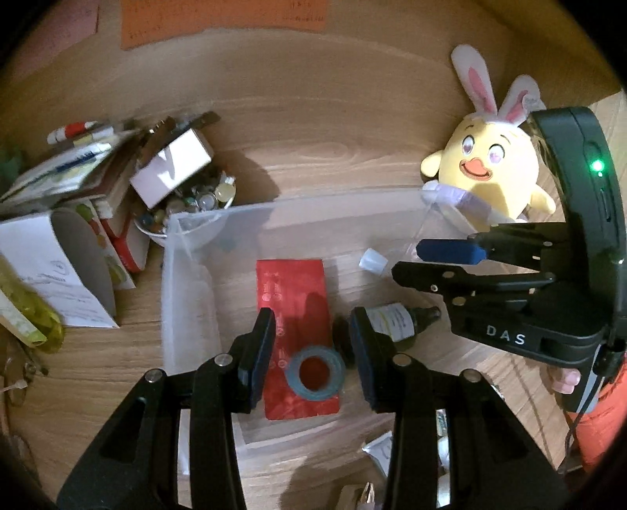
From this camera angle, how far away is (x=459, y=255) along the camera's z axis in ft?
0.510

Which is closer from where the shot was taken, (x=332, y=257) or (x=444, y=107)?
(x=332, y=257)

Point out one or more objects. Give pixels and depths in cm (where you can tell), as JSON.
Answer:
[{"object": "yellow plush chick", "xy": [486, 173], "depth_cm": 22.9}, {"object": "small cardboard box", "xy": [173, 173], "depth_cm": 16.9}, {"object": "glossy red packet", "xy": [292, 298], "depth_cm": 18.2}, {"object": "clear plastic bin", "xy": [188, 275]}, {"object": "wooden tabletop", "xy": [333, 157], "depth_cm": 29.4}, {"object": "blue tape roll", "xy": [316, 375], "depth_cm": 14.9}]

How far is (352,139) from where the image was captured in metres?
0.282

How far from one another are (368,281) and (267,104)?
0.702ft

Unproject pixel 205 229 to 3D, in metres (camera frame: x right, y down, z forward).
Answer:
(-0.082, -0.019, 0.170)

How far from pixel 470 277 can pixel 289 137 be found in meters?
0.237

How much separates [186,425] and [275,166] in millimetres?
274

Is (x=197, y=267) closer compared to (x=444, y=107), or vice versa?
(x=197, y=267)

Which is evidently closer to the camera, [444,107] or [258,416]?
[258,416]

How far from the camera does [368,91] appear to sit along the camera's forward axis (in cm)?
23.6

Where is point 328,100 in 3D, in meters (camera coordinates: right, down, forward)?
(0.017, -0.175, 0.234)

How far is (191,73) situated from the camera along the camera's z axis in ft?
0.535

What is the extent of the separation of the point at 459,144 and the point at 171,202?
13.76 inches

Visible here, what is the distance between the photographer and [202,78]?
172 mm

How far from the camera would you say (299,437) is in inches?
5.30

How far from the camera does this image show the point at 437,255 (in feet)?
0.561

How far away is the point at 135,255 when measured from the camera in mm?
181
